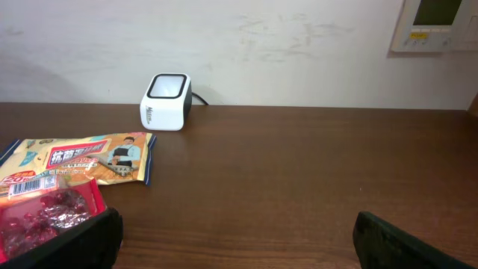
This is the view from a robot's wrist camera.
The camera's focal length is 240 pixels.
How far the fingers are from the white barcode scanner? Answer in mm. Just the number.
426
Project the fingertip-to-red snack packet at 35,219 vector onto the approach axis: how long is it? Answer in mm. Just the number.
118
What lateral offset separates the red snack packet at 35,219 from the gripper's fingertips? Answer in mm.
212 to the left
